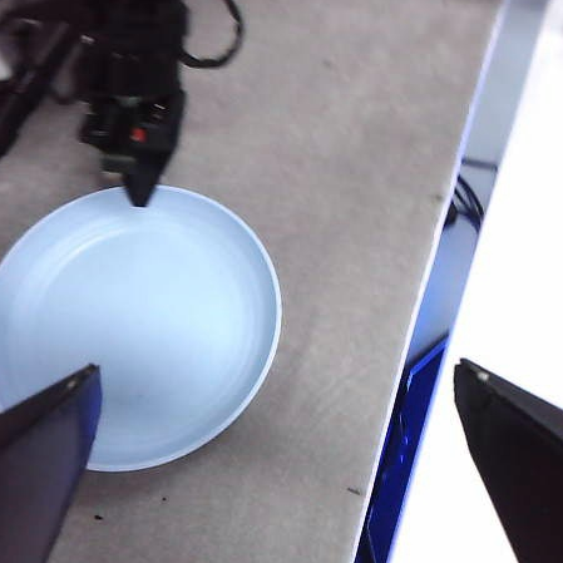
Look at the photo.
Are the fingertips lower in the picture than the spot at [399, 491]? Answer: No.
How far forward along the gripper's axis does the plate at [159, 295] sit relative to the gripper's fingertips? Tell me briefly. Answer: About 25.7 cm along the axis.
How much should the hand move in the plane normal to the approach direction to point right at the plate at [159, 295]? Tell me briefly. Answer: Move 8.5 cm left and 9.0 cm down.
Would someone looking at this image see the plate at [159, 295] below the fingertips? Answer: No.
